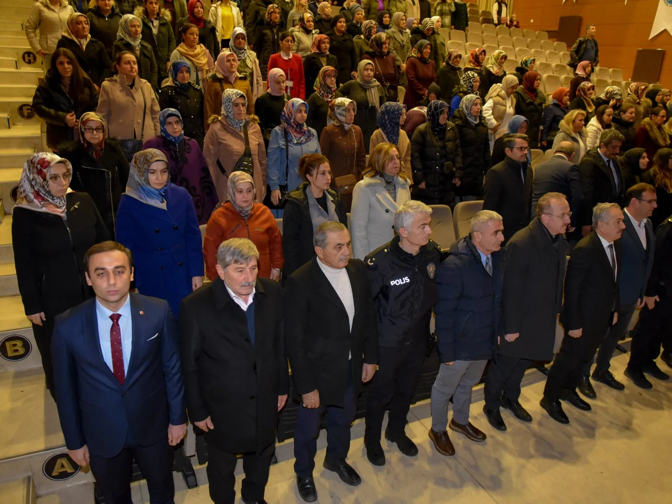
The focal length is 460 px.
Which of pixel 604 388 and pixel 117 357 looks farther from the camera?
pixel 604 388

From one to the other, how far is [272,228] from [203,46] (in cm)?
295

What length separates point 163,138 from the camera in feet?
11.9

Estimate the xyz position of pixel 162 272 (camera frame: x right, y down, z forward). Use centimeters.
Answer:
(-111, 13, 299)

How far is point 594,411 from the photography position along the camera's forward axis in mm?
3694

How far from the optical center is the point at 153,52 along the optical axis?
524 centimetres

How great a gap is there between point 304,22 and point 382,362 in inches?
201

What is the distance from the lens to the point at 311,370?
255 centimetres

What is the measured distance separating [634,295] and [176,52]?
5.00 metres

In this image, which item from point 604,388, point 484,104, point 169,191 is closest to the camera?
point 169,191

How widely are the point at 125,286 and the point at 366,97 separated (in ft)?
12.7

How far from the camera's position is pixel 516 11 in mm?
15697

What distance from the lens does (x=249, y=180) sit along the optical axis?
3.02 m

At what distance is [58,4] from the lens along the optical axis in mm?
5182

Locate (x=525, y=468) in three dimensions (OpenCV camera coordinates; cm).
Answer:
(128, 146, 306)

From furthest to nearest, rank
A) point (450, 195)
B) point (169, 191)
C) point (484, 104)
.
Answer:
point (484, 104) > point (450, 195) > point (169, 191)

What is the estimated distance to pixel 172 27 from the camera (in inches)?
235

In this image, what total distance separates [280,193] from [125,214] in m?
1.54

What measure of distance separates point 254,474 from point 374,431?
83cm

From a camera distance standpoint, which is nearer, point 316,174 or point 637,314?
point 316,174

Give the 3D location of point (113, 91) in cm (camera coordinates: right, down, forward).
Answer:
(-197, -142, 414)

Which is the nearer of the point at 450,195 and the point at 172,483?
the point at 172,483

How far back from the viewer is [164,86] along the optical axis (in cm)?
453
